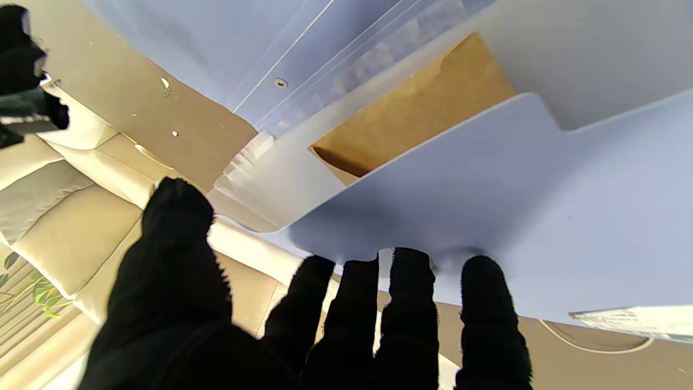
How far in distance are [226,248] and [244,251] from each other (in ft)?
0.124

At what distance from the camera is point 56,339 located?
49.4 centimetres

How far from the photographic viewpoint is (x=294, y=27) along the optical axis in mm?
208

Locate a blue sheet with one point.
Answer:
(486, 179)

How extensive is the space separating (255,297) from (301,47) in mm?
429

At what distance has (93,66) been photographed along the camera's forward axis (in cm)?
53.1

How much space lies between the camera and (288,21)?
20.6 centimetres

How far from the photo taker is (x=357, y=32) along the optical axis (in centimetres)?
18.4

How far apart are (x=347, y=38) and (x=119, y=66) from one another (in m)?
0.453

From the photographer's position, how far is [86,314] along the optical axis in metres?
0.521

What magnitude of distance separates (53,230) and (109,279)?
7.11 inches

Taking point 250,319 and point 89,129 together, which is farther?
point 89,129

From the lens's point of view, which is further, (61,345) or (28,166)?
(28,166)

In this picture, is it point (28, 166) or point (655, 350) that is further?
point (28, 166)

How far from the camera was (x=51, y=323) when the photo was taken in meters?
0.512

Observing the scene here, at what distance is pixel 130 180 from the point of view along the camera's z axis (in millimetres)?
681

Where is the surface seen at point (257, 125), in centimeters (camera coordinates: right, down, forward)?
(-8.9, -8.6, 33.9)

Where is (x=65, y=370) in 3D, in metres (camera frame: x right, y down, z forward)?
(-0.427, 0.270, 0.459)
